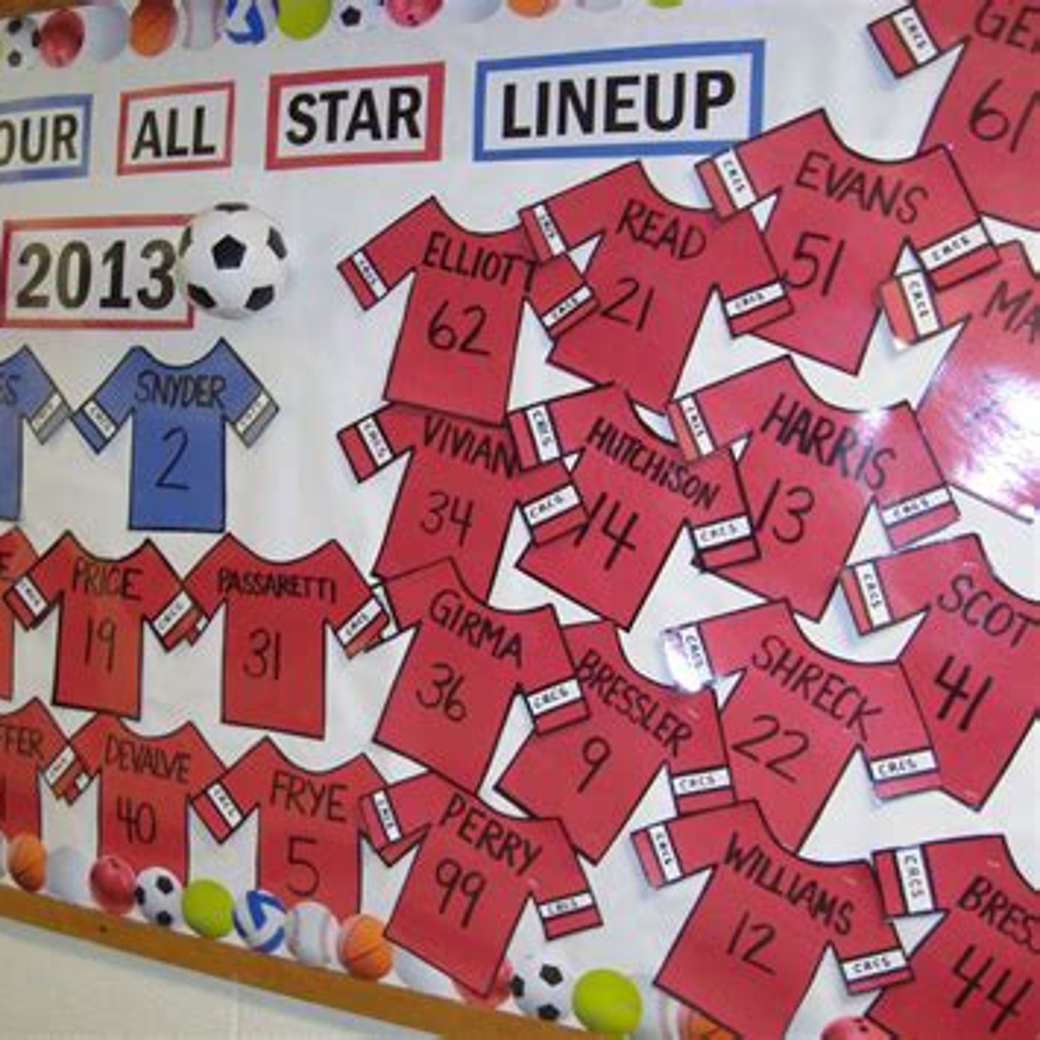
Prompt: Estimate the distance from the camera to the surface at (426,312). Round it.
Response: approximately 2.1 meters

Prompt: Estimate the camera's range to the '2013' sign at (92,273). Round it.
Response: approximately 2.3 meters

Prompt: In the actual world, the soccer ball cutout at (232,262) is how far from the surface at (379,637)? Round it.
Response: approximately 0.5 meters

Prompt: Work out how far the blue jersey labeled 'snyder' at (177,432) is from the camera's viewpoint. Round it.
Response: approximately 2.2 meters

